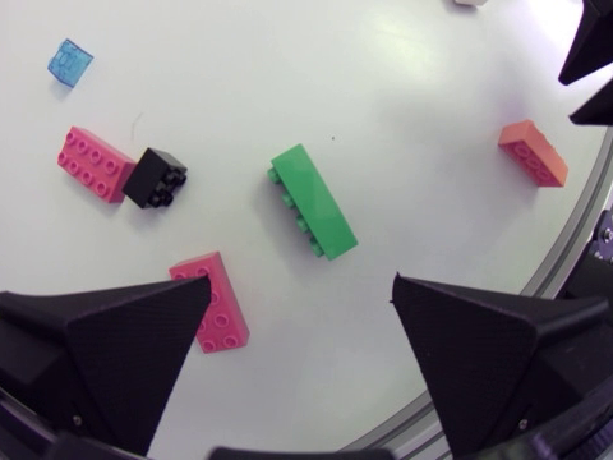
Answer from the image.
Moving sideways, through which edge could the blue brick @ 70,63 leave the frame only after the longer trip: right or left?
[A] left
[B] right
B
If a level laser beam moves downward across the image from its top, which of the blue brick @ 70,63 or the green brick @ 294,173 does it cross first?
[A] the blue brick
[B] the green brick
A
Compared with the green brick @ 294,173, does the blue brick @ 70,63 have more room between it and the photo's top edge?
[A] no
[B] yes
A
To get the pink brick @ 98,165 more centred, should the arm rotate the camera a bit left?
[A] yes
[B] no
A
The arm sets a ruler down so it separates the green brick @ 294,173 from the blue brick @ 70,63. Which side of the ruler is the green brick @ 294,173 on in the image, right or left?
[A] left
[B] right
B
